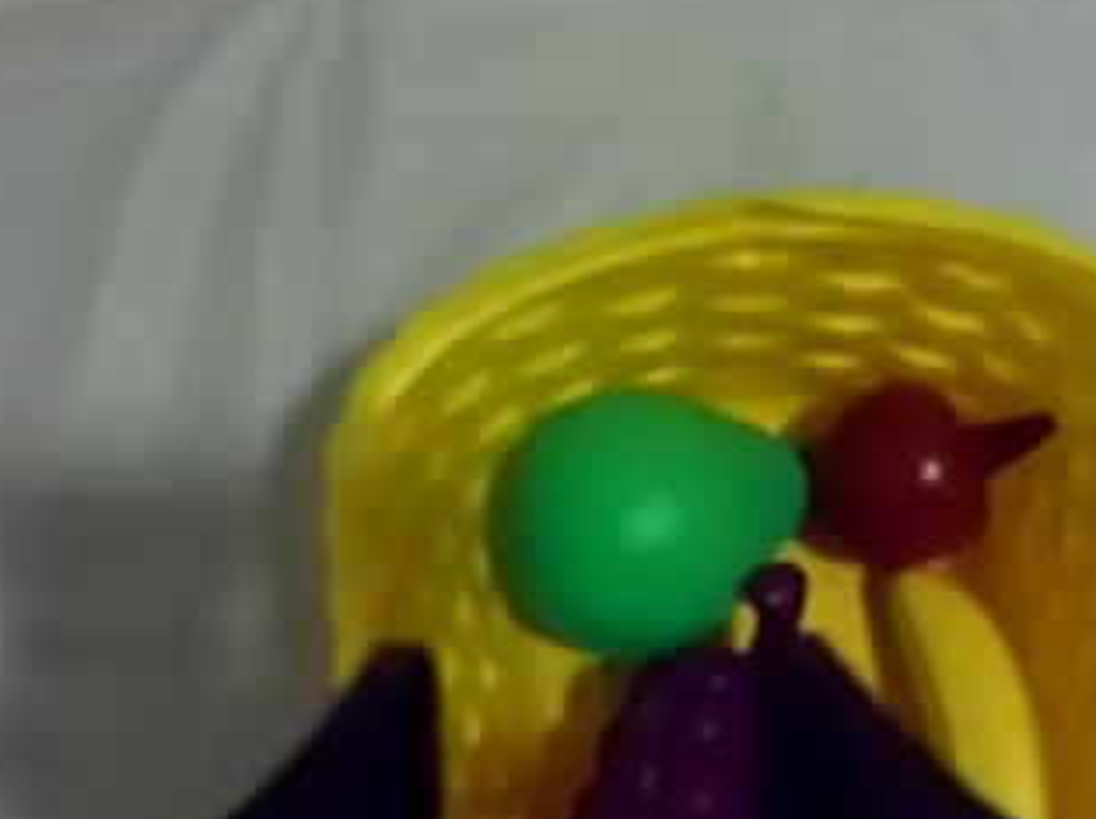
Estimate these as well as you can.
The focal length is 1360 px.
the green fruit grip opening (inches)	2.7
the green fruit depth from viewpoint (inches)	13.3
